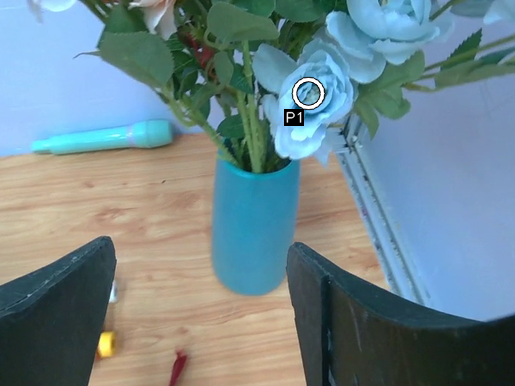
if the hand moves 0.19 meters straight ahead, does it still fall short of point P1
nope
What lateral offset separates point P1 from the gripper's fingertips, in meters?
0.057 right
